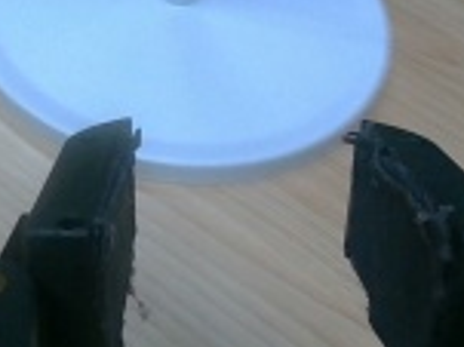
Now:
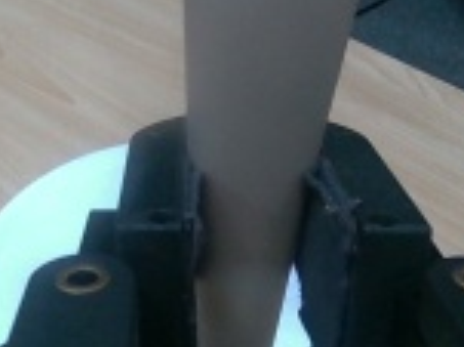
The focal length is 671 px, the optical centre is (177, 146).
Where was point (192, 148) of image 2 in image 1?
moved
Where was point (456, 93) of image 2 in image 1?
out of view
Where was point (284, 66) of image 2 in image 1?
out of view
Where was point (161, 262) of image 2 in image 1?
on the gripper
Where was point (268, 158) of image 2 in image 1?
moved
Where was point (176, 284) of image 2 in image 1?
on the gripper
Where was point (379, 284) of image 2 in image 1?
on the gripper
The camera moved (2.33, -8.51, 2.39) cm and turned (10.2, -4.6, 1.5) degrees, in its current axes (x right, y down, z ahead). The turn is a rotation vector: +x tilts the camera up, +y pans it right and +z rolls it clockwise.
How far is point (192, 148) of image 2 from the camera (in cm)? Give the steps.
Match in image 1: it moved, so can't triangulate
Depth ≈ 8.9 cm
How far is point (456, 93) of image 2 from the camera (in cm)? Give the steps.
Match in image 1: out of view, so can't triangulate
Depth ≈ 45.5 cm
